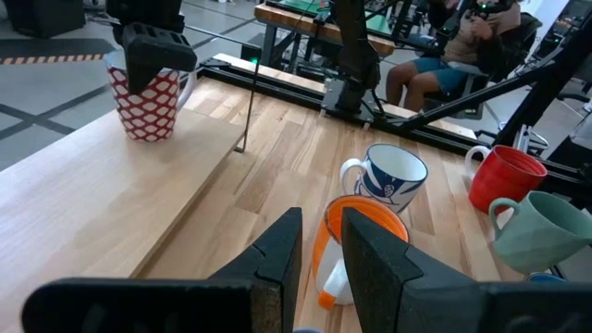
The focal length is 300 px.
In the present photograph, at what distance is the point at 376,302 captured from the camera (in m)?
0.07

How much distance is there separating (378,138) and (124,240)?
1.783 feet

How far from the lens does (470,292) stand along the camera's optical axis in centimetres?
4.1

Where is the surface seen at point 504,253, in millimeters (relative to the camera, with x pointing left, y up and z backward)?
(-312, -127, -448)

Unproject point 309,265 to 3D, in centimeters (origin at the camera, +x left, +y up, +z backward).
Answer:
(-1.4, -11.8, -37.0)

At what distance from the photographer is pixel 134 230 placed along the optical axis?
0.30 metres

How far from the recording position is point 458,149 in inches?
27.62

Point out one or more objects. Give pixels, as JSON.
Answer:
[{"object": "seated person", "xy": [435, 64]}, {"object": "orange mug", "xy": [379, 215]}]

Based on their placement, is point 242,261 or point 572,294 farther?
point 242,261

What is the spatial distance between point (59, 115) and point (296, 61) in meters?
1.94

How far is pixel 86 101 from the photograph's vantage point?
6.447 feet

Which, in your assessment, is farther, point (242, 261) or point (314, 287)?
point (314, 287)

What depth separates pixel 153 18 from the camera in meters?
0.28

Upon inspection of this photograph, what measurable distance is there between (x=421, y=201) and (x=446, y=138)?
28.4 cm

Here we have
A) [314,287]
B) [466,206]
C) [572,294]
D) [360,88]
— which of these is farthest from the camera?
[360,88]

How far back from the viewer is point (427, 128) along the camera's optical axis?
73.4cm

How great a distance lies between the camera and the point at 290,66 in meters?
2.71

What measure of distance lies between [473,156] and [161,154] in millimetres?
627
